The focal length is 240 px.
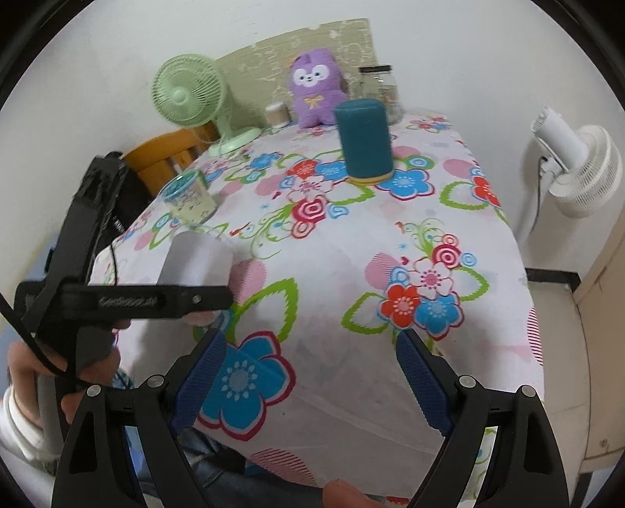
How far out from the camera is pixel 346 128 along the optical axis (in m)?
0.245

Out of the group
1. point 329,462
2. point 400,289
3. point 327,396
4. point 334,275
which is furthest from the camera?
point 334,275

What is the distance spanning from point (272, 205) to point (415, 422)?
0.294 meters

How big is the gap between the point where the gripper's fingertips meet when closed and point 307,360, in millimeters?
49

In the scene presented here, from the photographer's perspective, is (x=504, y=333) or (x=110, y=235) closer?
(x=504, y=333)

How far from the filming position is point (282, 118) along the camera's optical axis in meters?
0.592

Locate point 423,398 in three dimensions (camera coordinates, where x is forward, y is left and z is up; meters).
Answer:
(0.077, -0.044, -0.052)

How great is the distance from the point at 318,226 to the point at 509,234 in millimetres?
214

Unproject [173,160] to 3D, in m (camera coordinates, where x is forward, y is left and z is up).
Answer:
(0.835, 0.589, 0.454)

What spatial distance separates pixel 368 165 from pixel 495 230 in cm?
16.9

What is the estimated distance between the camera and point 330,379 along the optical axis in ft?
0.502

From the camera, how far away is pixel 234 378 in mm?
169

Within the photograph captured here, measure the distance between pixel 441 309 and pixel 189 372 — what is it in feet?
0.558

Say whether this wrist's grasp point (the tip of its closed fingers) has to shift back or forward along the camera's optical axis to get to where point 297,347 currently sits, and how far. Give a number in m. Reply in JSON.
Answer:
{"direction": "forward", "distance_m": 0.046}

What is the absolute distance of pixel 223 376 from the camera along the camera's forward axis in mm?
172

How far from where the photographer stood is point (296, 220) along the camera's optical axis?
279 millimetres

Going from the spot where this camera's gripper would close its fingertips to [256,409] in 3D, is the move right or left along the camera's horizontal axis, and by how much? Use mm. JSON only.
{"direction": "left", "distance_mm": 40}

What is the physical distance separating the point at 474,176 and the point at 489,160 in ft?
1.429

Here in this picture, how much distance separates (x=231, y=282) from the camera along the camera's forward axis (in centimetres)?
24.1

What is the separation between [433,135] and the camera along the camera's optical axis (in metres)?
0.371

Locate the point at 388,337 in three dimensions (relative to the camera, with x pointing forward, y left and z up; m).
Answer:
(0.163, -0.056, -0.051)

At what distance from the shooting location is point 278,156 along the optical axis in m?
0.440

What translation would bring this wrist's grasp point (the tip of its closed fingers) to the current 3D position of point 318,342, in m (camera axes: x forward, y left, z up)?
(0.045, -0.004, -0.020)

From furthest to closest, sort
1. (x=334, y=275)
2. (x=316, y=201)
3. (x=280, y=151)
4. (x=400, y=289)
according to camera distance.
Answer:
(x=280, y=151) > (x=316, y=201) > (x=334, y=275) > (x=400, y=289)

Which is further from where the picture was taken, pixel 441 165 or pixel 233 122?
pixel 233 122

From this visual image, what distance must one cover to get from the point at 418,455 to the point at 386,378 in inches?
2.36

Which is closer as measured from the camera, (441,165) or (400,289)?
(400,289)
